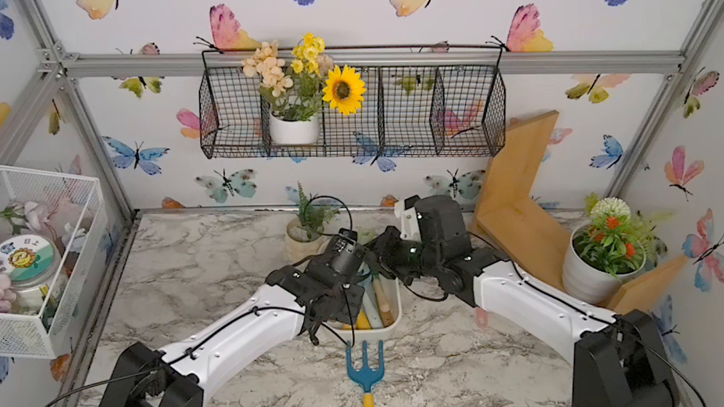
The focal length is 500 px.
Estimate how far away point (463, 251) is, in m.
0.743
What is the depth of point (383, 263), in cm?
80.7
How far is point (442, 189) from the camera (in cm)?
123.0
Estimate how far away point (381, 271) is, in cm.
83.7
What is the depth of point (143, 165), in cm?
116.9
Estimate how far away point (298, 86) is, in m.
0.878
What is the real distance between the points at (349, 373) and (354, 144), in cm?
49.8
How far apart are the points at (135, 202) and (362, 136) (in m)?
0.587
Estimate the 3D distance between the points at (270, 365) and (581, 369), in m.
0.605
